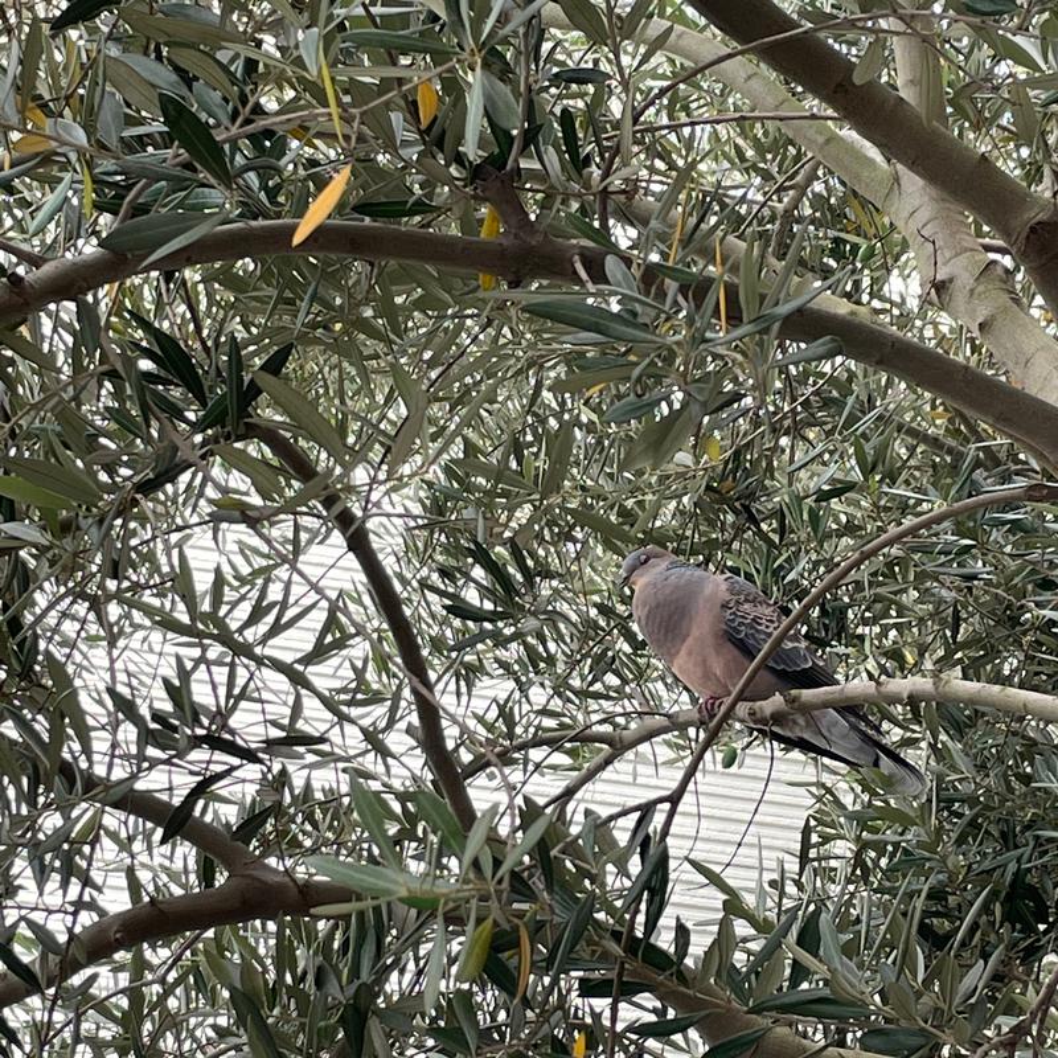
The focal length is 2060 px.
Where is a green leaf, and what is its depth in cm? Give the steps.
Location: (378, 880)
Edge pixels: (306, 862), (455, 892)
Size in pixels = √((455 − 306)² + (892 − 862)²) = 152 px
Real size ≈ 6.7 cm
Distance from the camera = focal length × real size / size in pixels = 2060 × 6.7 / 152 = 90.8 cm
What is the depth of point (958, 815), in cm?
166.3
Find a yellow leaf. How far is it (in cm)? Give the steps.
Location: (721, 291)
Edge pixels: (718, 236), (724, 333)
Size in pixels = √((724 − 718)² + (333 − 236)²) = 97 px
Real size ≈ 4.9 cm
Distance from the camera = focal length × real size / size in pixels = 2060 × 4.9 / 97 = 104.1 cm
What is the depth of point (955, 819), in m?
1.667
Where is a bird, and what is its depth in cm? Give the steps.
Location: (728, 647)
Edge pixels: (624, 560), (921, 792)
Size in pixels = √((921 − 624)² + (792 − 560)²) = 377 px
Real size ≈ 32.5 cm
Distance from the camera = focal length × real size / size in pixels = 2060 × 32.5 / 377 = 177.6 cm
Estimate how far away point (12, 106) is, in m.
1.049
